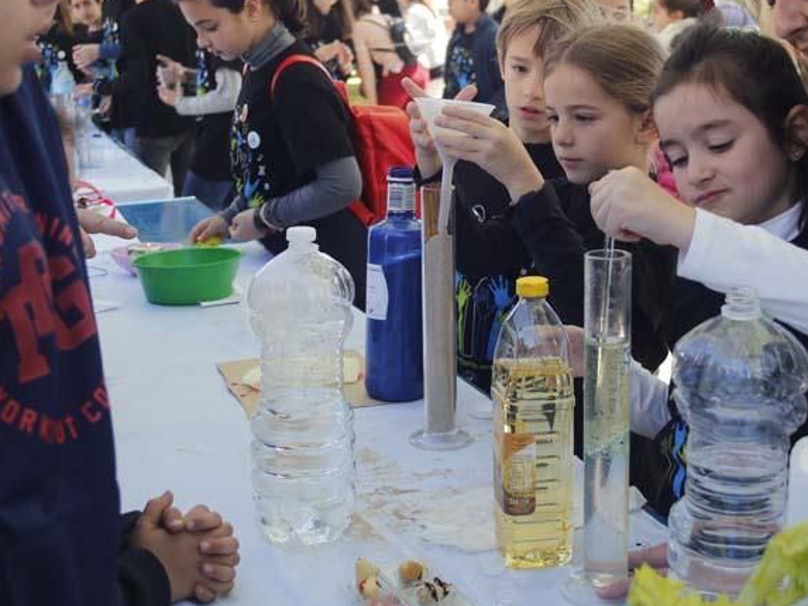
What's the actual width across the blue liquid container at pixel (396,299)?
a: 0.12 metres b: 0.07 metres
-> b
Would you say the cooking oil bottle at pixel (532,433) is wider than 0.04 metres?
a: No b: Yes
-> b
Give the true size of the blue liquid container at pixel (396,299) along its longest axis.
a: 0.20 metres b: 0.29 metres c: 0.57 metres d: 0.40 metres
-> b
